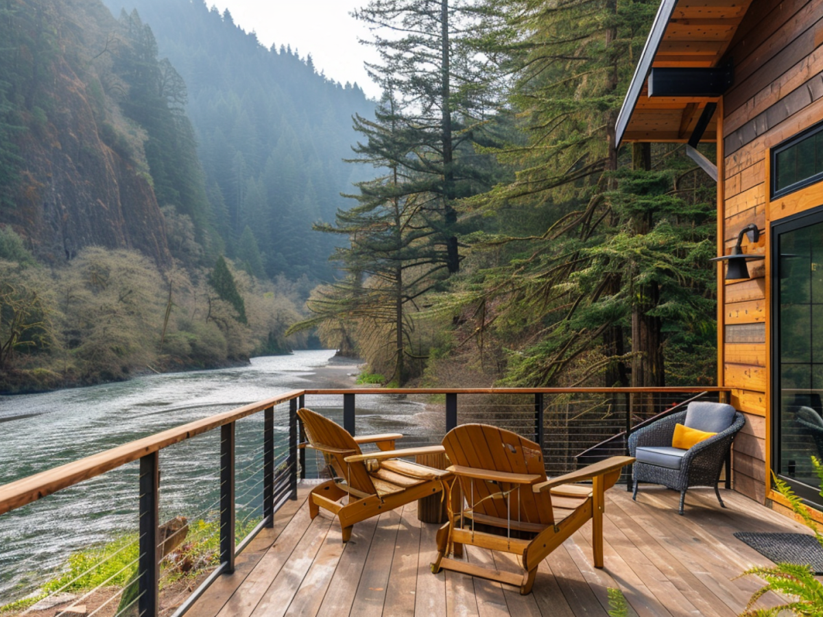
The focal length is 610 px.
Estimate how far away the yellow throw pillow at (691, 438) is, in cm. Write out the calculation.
Endpoints: (675, 425), (715, 435)
Actual size: about 29.6 cm
Apparent size = sqrt((715 - 675)^2 + (435 - 425)^2) = 41 px
Distance = focal length * actual size / apparent size = 610 * 29.6 / 41 = 440.4 cm
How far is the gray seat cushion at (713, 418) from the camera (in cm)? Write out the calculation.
Endpoints: (686, 413), (733, 420)
Actual size: about 34.8 cm
Apparent size = sqrt((733 - 686)^2 + (420 - 413)^2) = 48 px
Distance = focal length * actual size / apparent size = 610 * 34.8 / 48 = 442.2 cm
